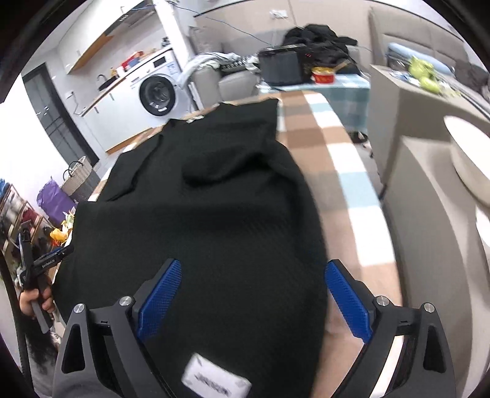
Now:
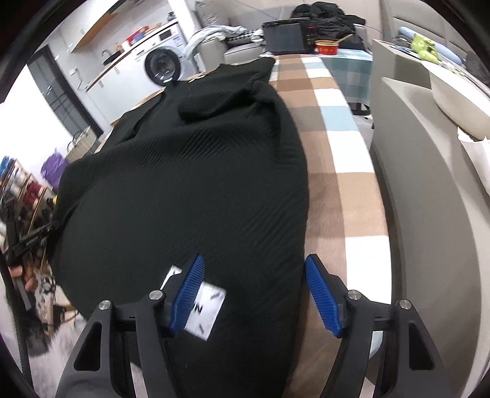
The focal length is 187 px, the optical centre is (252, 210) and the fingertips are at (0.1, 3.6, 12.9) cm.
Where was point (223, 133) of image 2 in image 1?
[237, 217]
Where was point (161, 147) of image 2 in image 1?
[167, 217]
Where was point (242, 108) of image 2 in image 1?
[254, 174]
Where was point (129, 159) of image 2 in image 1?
[133, 223]
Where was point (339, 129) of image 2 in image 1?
[361, 205]
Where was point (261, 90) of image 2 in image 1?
[277, 157]
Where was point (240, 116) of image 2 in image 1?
[255, 191]
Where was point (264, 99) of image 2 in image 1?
[282, 171]
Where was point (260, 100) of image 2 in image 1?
[277, 171]
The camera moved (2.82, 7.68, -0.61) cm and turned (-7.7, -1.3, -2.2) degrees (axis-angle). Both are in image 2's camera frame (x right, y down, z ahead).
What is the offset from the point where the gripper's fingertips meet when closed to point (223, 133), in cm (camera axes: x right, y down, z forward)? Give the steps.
Same point in image 1: (237, 217)
Lens distortion: too large to triangulate
Depth ≈ 21.5 cm
Right of the camera ≈ -3.6 cm
Down from the camera ≈ -9.5 cm
Offset = (right, down, depth) - fingertips = (-3.6, -9.5, 21.5) - (0.1, 3.6, 12.9) = (-3.7, -13.1, 8.6) cm
Is that point where the fingertips would close? no
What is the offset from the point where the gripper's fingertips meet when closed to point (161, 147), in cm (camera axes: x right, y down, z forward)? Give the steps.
Same point in image 1: (167, 217)
Lens distortion: too large to triangulate
Depth ≈ 23.5 cm
Right of the camera ≈ -13.2 cm
Down from the camera ≈ -9.1 cm
Offset = (right, down, depth) - fingertips = (-13.2, -9.1, 23.5) - (0.1, 3.6, 12.9) = (-13.3, -12.7, 10.6) cm
Is that point where the fingertips would close? no
